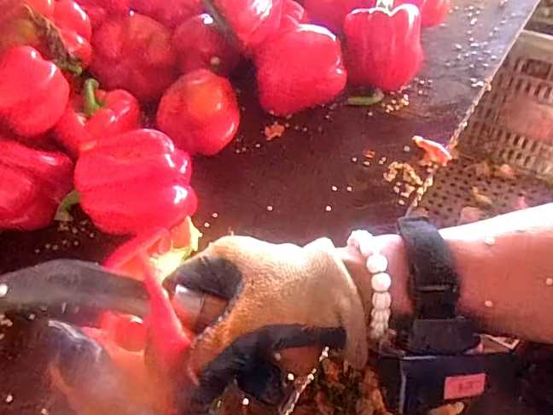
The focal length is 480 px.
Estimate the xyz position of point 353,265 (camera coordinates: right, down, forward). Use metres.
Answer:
(0.044, 0.033, 0.271)

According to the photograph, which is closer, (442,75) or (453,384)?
(453,384)

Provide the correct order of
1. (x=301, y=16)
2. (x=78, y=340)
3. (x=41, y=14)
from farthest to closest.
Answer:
(x=301, y=16) → (x=41, y=14) → (x=78, y=340)

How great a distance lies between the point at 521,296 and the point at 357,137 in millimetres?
294

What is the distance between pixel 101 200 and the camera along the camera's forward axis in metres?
0.423

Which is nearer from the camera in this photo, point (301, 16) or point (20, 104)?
point (20, 104)

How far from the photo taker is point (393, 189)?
18.90 inches

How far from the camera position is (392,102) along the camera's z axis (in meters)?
0.555

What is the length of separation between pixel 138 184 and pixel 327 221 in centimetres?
18.2

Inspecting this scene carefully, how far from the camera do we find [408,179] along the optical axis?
0.482 m

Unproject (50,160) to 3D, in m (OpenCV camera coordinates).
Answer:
(-0.212, -0.044, 0.448)

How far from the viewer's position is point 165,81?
576 mm

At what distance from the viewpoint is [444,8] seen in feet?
1.953

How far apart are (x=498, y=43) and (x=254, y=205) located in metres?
0.379

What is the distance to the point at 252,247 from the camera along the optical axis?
28.6 cm

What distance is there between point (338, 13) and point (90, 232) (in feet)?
1.337

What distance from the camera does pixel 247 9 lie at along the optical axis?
0.490 metres

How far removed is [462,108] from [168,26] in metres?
0.361

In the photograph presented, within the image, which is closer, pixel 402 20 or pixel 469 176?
pixel 402 20

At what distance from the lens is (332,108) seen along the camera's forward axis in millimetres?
558

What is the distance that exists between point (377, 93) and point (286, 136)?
0.122 metres

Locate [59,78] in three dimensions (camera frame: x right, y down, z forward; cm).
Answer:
(-20.7, -12.2, 45.4)

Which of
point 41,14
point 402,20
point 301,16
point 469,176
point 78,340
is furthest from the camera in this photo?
point 469,176
